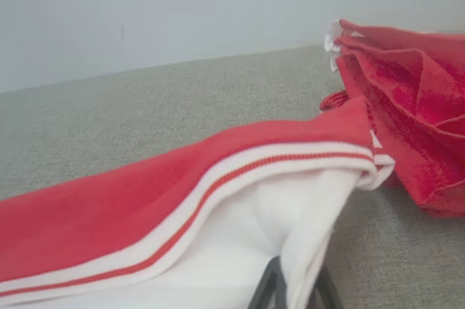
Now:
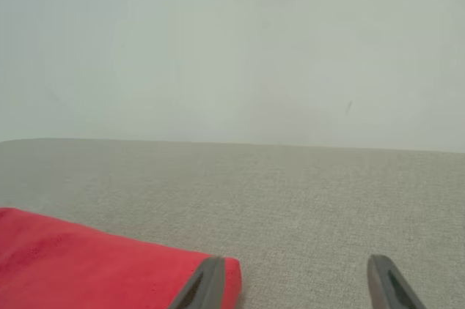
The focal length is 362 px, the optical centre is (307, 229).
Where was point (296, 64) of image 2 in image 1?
out of view
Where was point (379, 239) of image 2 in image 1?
[85, 153]
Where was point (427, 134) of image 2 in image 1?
[215, 49]
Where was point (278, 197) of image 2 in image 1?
out of view
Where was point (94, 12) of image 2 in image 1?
out of view
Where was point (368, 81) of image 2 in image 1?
out of view
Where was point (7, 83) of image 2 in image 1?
out of view
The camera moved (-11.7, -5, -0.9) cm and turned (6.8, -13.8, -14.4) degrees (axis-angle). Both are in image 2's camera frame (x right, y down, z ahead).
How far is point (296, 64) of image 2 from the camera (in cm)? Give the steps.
Same point in image 1: out of view, so can't triangulate
Depth by eye ≈ 49.5 cm
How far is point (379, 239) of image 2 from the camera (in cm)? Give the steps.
Same point in image 1: (85, 153)
Lens distortion: small
With the camera's turn undone = (85, 153) rotated by (-6.8, 13.8, 14.4) degrees = (211, 166)
Shift in x = 211 - 379 = -168 px
Pixels from centre = 211 - 307 = -96 px
Depth = (focal length · move right - pixels from centre · move ahead) / shift = (362 · (-11.7) - (-96) · (-0.9)) / (-168) = (-4235.4 - 86.4) / (-168) = -4321.8 / (-168) = 25.7 cm
